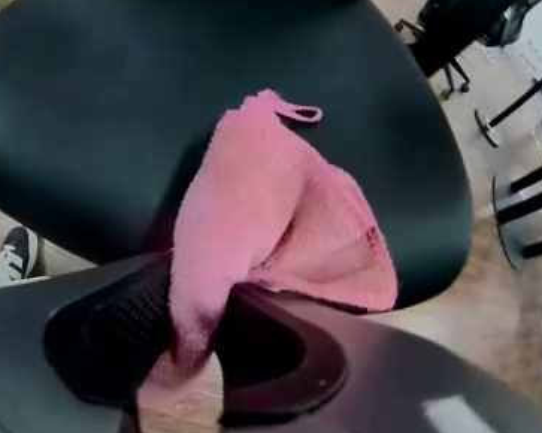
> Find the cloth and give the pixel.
[278, 211]
